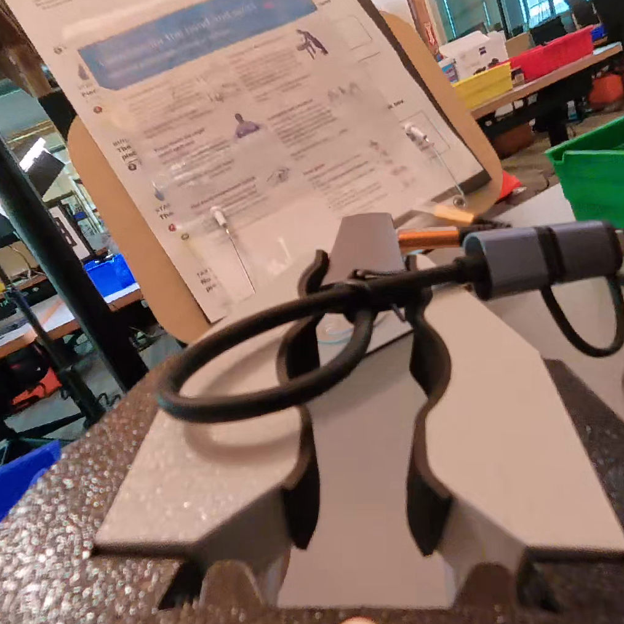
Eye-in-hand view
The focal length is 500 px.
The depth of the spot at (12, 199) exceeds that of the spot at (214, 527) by 0.67 m.
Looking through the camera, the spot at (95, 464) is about 0.08 m away.
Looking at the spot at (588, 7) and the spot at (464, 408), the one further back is the spot at (588, 7).
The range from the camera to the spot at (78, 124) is 0.43 m.
